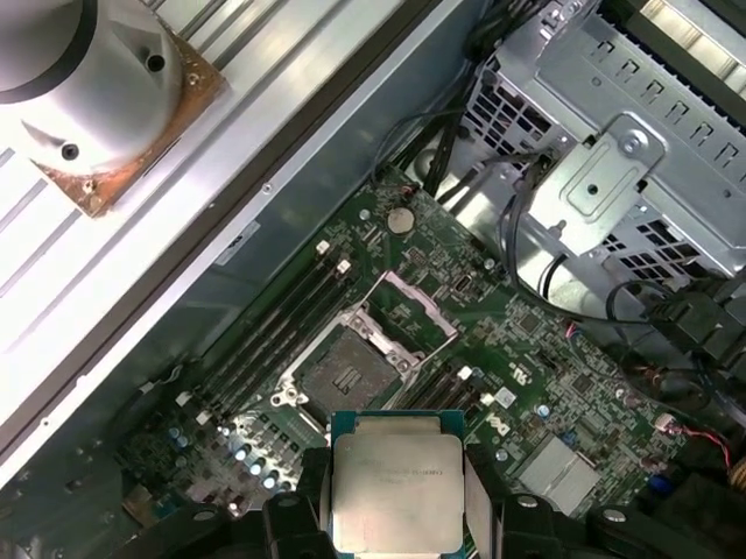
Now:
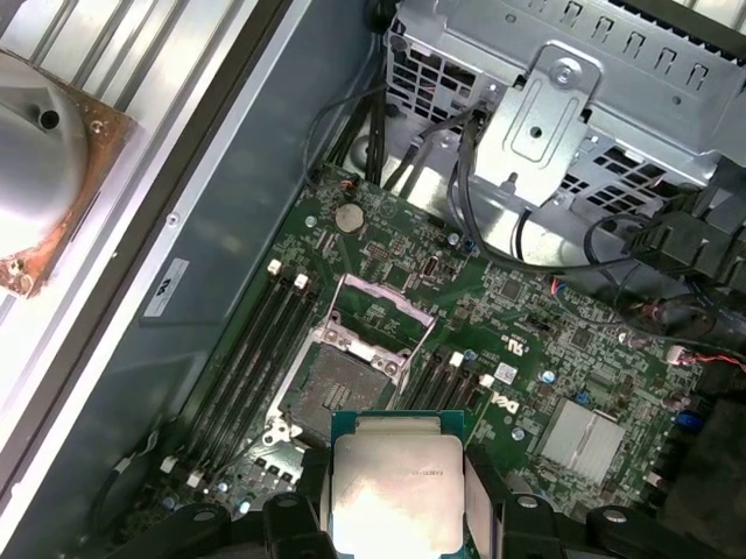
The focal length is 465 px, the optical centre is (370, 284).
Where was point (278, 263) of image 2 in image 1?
[326, 245]
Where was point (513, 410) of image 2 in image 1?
[503, 432]
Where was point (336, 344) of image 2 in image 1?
[359, 331]
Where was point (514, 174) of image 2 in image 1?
[563, 221]
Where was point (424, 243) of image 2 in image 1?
[462, 261]
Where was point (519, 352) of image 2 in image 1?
[522, 381]
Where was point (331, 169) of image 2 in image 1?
[395, 172]
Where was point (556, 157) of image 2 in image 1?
[605, 216]
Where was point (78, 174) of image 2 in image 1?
[166, 117]
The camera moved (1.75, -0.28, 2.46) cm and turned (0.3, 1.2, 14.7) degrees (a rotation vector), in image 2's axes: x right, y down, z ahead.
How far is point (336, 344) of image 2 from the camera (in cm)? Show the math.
In image 1: (359, 331)
Lens distortion: small
With the camera's turn undone = (359, 331) rotated by (-0.3, -1.2, -14.7) degrees = (362, 336)
Parallax in x = 362 - 336 = 26 px
Pixels from centre = 362 - 370 = -8 px
Depth = (focal length * move right - pixels from centre * move ahead) / parallax = (465 * 1.75 - (-8) * 2.46) / 26 = (813.75 - (-19.68)) / 26 = 833.43 / 26 = 32.1 cm
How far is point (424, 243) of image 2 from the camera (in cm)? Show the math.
In image 1: (462, 261)
Lens distortion: small
With the camera's turn undone = (462, 261) rotated by (-0.3, -1.2, -14.7) degrees = (444, 242)
Parallax in x = 444 - 424 = 20 px
Pixels from centre = 444 - 370 = 74 px
Depth = (focal length * move right - pixels from centre * move ahead) / parallax = (465 * 1.75 - 74 * 2.46) / 20 = (813.75 - 182.04) / 20 = 631.71 / 20 = 31.6 cm
